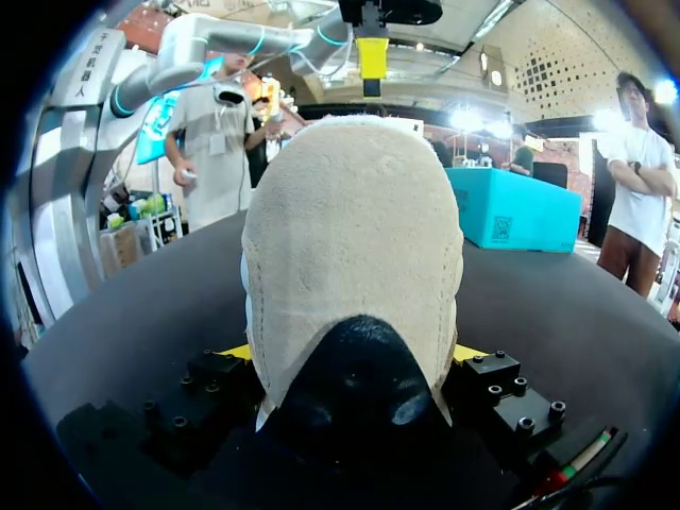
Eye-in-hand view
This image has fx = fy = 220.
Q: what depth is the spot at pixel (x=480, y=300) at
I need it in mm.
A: Estimated at 195 millimeters.
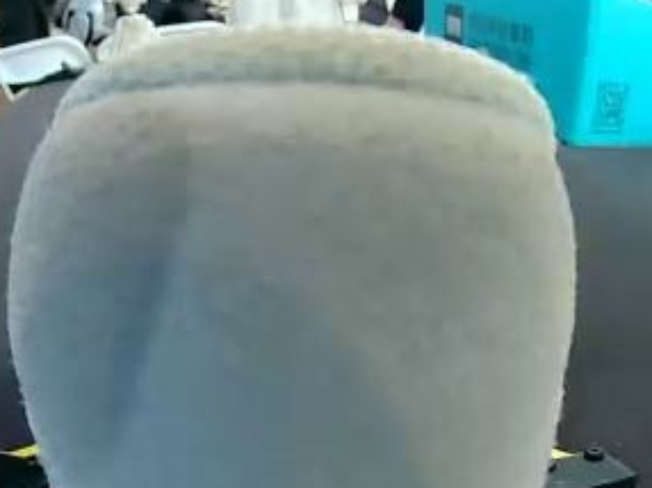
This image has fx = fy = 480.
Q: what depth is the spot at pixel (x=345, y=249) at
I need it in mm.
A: Estimated at 42 millimeters.
